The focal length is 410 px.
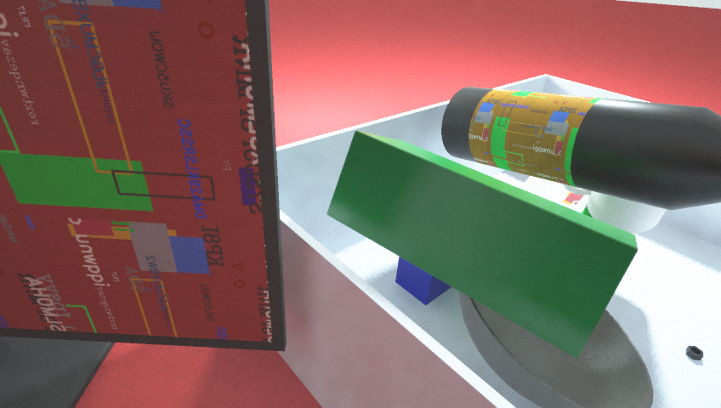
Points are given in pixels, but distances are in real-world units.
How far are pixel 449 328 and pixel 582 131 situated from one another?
235 mm

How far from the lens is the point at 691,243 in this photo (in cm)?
60.0

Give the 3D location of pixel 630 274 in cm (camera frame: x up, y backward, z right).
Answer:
(-9.1, -53.3, 35.1)

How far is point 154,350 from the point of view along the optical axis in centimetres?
39.5

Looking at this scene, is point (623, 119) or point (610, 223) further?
point (610, 223)

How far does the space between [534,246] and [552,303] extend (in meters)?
0.034

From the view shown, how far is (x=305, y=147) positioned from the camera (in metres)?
0.417

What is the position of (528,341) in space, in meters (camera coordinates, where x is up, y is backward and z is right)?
(-0.127, -0.379, 0.156)

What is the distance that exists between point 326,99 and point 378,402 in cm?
87.2

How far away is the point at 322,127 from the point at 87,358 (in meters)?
0.617

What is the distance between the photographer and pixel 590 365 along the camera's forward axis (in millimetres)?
365

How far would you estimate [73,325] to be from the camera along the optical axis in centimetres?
30.4

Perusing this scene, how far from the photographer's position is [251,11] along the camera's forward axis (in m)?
0.187

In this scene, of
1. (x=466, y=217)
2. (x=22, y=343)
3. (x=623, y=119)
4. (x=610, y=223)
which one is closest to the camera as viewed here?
(x=466, y=217)

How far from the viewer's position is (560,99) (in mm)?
400

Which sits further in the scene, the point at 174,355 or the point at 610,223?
the point at 610,223

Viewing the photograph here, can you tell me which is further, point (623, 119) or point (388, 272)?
point (388, 272)

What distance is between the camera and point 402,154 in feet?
0.965

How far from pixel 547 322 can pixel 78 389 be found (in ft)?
1.237

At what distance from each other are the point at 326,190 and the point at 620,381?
1.074ft

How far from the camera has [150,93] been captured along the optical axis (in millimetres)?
208

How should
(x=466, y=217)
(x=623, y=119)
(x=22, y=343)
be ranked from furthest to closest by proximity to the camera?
(x=22, y=343)
(x=623, y=119)
(x=466, y=217)

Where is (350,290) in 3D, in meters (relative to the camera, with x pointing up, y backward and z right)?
(-0.054, -0.255, -0.006)
